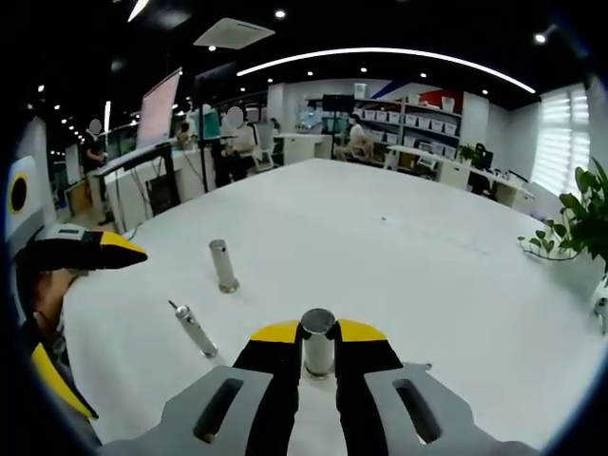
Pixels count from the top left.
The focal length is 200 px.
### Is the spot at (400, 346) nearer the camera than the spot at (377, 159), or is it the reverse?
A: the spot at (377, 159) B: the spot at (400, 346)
B

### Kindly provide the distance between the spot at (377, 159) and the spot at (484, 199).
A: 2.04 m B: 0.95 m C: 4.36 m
C

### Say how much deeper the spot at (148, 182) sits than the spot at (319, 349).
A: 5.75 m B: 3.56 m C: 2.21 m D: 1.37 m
D

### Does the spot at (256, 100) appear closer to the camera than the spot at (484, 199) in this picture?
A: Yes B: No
B

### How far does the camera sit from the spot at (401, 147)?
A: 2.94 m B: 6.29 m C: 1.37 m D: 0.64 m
A

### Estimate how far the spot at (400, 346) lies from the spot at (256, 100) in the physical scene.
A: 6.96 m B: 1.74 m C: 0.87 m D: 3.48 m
A

